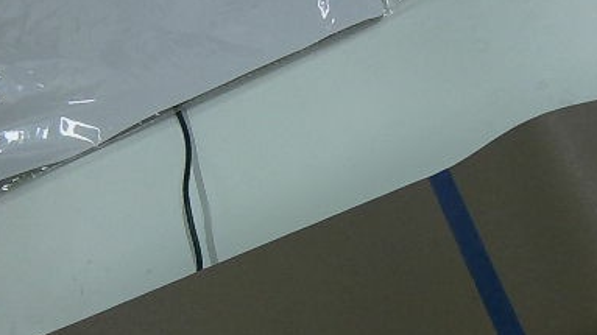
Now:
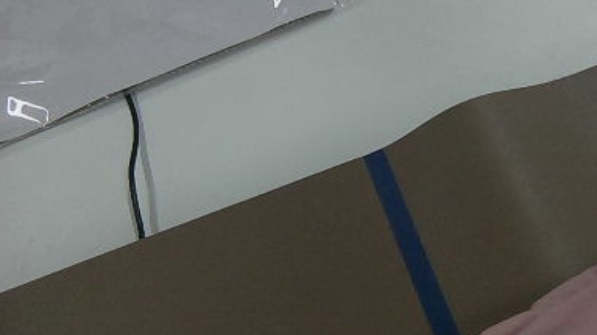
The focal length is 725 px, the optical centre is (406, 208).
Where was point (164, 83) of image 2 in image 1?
[214, 98]
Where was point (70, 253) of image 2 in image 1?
[129, 274]
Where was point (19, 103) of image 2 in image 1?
[71, 123]
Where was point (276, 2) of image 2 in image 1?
[324, 11]
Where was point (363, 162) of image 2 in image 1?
[429, 184]
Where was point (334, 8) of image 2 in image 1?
[383, 15]
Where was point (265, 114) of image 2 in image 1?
[318, 127]
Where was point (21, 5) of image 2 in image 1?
[68, 23]
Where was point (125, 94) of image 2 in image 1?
[176, 110]
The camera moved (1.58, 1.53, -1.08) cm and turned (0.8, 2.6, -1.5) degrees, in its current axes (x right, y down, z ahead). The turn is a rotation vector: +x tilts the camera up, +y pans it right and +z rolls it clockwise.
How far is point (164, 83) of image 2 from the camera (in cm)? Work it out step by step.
Match in image 1: (214, 98)
Lens distortion: small
With the camera's turn undone = (214, 98) rotated by (-0.8, -2.6, 1.5) degrees = (182, 101)
Parallax in x = 182 − 164 = 18 px
Pixels from centre = 182 − 406 = -224 px
Depth = (focal length × move right − pixels from centre × move ahead) ÷ parallax = (725 × 1.58 − (-224) × (-1.08)) ÷ 18 = (1145.5 − 241.92) ÷ 18 = 903.58 ÷ 18 = 50.2 cm
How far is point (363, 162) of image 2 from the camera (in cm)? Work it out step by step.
Match in image 1: (429, 184)
Lens distortion: small
With the camera's turn undone = (429, 184) rotated by (-0.8, -2.6, 1.5) degrees = (397, 194)
Parallax in x = 397 − 363 = 34 px
Pixels from centre = 397 − 406 = -9 px
Depth = (focal length × move right − pixels from centre × move ahead) ÷ parallax = (725 × 1.58 − (-9) × (-1.08)) ÷ 34 = (1145.5 − 9.72) ÷ 34 = 1135.78 ÷ 34 = 33.4 cm
